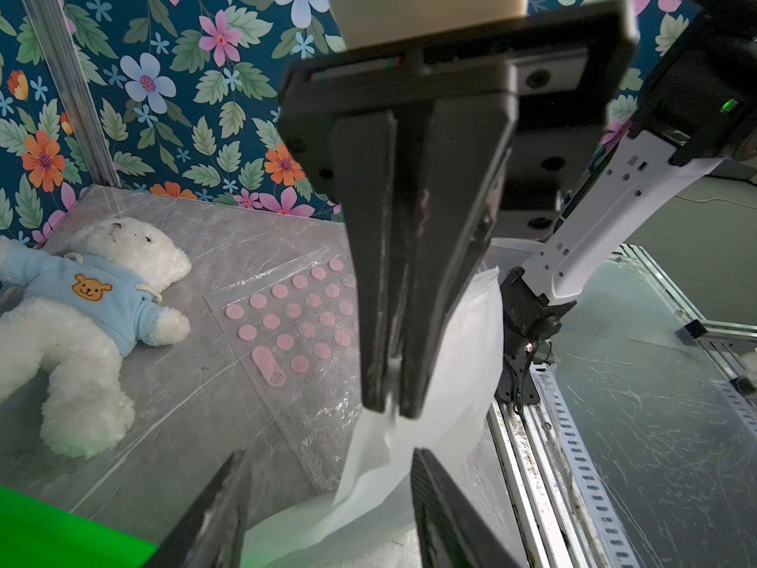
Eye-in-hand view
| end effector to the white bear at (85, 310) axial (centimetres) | 25 |
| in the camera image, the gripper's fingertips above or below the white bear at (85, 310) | below |
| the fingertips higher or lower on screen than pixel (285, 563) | higher |
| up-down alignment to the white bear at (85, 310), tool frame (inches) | 4 down |
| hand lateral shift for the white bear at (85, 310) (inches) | 11 to the left |
